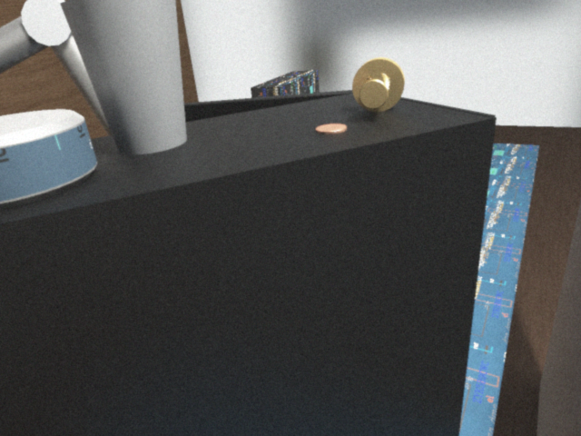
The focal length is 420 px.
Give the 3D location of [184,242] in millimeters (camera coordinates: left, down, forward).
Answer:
(57, 14, 226)

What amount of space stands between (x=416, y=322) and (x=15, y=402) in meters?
0.263

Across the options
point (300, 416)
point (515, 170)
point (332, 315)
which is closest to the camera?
point (332, 315)

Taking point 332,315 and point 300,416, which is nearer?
point 332,315

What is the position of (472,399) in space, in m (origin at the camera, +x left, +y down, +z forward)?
(-0.197, 0.197, 0.464)

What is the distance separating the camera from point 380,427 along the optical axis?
35.3 centimetres

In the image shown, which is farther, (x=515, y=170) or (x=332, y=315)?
(x=515, y=170)

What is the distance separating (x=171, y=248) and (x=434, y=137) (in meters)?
0.171

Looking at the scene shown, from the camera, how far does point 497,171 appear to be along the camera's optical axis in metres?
1.062

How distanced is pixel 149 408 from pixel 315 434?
136 millimetres

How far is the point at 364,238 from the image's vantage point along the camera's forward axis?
0.272m

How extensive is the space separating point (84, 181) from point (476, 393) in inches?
17.79

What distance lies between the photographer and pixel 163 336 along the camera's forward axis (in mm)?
242

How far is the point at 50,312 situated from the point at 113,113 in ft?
0.417

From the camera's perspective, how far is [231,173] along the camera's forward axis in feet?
0.728

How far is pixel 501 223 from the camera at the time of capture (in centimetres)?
81.5

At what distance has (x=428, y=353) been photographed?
340 millimetres

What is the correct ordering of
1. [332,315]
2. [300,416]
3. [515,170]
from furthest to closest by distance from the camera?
[515,170] > [300,416] > [332,315]

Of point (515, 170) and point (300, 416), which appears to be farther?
point (515, 170)

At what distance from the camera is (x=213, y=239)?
0.231 meters

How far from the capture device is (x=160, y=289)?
0.230 m

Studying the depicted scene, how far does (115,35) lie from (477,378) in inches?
19.48

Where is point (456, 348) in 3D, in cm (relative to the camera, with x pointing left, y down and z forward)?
(-13.6, 10.7, 35.1)
